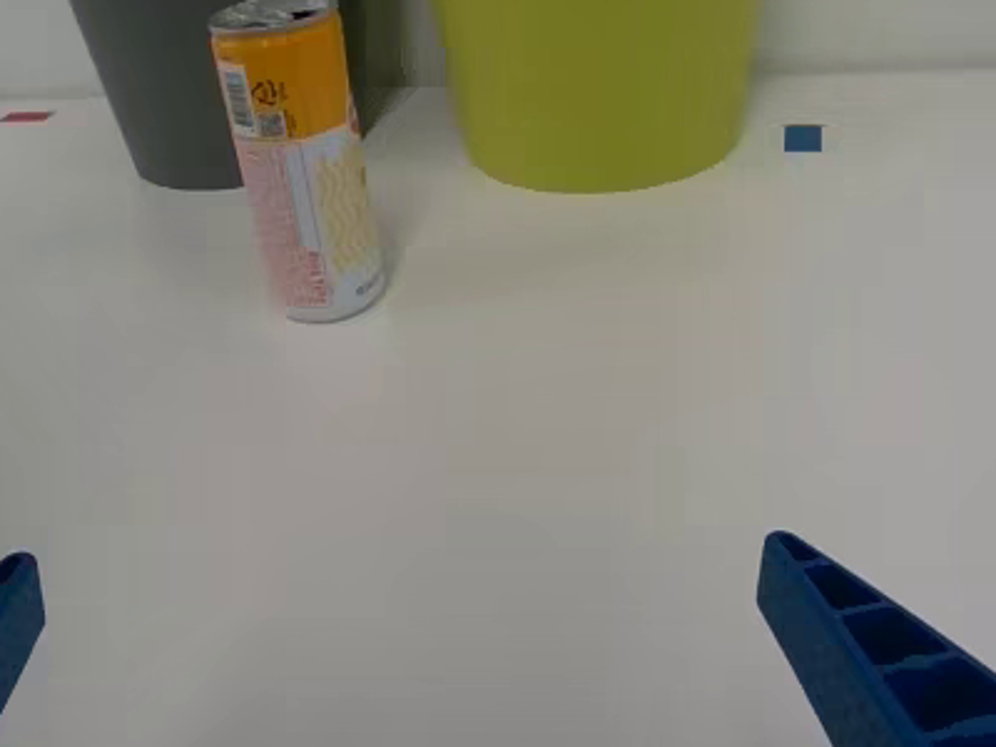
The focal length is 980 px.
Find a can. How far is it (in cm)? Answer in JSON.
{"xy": [282, 78], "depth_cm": 37.5}
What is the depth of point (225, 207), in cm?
56.1
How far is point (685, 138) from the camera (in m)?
0.50
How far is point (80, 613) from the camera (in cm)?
30.3
